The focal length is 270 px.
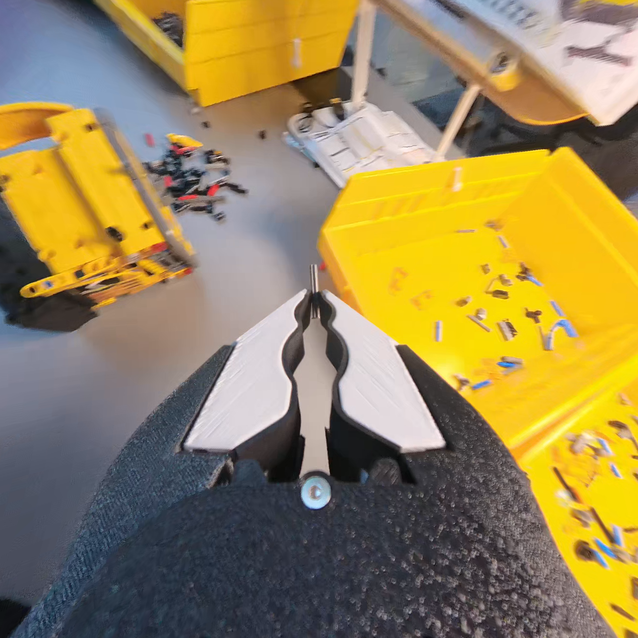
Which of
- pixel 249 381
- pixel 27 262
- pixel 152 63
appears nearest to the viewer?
pixel 249 381

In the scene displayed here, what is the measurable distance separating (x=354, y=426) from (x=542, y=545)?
4.0 centimetres

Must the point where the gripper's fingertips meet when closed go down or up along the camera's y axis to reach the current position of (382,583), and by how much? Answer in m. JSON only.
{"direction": "down", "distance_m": 0.055}

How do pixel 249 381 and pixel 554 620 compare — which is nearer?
pixel 554 620

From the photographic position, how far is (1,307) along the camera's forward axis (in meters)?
0.155

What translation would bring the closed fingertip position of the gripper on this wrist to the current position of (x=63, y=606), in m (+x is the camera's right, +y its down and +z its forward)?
(-0.039, 0.059, -0.111)

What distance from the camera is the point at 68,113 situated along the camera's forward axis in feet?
0.521

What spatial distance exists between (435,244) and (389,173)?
0.150m

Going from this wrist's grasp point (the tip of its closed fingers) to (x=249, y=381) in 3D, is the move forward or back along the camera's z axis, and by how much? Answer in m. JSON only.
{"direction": "back", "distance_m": 0.072}

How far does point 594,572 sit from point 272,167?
0.511m

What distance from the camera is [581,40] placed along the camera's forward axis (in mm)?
162

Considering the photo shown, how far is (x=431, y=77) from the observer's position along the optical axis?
6.406ft

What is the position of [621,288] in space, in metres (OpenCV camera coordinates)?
(0.320, -0.032, 0.283)

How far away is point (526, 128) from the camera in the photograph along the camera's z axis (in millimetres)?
1637

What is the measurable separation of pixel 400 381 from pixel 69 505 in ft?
0.783

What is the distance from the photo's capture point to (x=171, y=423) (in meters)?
0.068

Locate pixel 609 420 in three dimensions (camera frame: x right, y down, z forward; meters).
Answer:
(0.308, 0.108, 0.283)

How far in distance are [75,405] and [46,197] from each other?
0.144m

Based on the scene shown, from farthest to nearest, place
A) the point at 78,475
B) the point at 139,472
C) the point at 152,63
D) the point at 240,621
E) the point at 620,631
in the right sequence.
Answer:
the point at 152,63 > the point at 620,631 > the point at 78,475 > the point at 139,472 > the point at 240,621

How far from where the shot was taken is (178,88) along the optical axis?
0.359 m

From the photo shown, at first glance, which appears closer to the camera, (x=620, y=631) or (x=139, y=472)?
(x=139, y=472)

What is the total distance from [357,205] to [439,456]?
0.220m

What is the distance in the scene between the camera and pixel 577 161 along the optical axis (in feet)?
0.963

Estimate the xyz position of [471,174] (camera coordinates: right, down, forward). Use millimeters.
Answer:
(151, -144, 267)

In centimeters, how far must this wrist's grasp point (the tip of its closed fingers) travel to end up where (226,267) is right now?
15.6

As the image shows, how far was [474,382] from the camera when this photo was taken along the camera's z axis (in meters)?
0.273

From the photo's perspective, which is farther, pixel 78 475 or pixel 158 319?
pixel 158 319
